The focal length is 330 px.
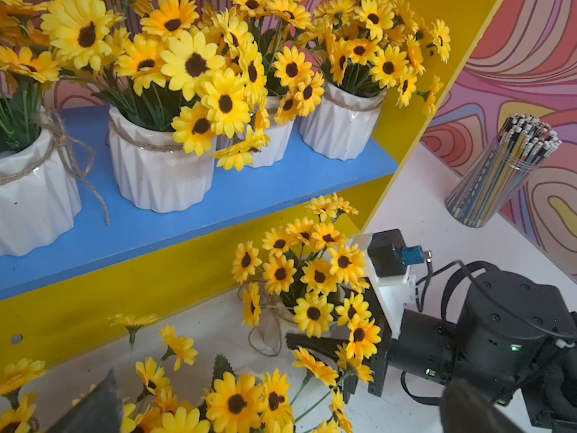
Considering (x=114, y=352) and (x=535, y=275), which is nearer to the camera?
(x=114, y=352)

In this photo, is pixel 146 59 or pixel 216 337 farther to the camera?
pixel 216 337

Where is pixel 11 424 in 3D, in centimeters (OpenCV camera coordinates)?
(-15.6, 10.9, 18.2)

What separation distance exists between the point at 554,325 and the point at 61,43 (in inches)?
14.60

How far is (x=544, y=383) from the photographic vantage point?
11.30 inches

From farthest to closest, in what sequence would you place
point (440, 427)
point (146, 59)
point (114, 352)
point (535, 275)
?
1. point (535, 275)
2. point (440, 427)
3. point (114, 352)
4. point (146, 59)

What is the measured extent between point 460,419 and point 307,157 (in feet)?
1.122

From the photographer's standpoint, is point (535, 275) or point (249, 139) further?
point (535, 275)

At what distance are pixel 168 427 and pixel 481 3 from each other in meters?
0.421

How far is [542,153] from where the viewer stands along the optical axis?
20.48 inches

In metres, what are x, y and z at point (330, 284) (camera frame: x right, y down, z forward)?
(0.036, 0.054, 0.284)

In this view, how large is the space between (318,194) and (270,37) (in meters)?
0.160

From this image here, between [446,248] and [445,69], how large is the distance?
31.5 centimetres

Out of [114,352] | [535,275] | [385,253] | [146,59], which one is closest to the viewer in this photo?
[146,59]

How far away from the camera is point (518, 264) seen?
23.56 inches

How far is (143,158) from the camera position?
25.6 centimetres

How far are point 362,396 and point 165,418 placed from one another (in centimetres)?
25.9

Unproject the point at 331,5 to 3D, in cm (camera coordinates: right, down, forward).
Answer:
(4.9, -22.6, 37.7)

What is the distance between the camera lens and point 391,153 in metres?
0.451

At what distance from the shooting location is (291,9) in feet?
0.890

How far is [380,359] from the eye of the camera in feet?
1.052

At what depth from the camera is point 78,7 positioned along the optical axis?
0.178 meters

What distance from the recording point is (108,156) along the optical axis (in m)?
0.323
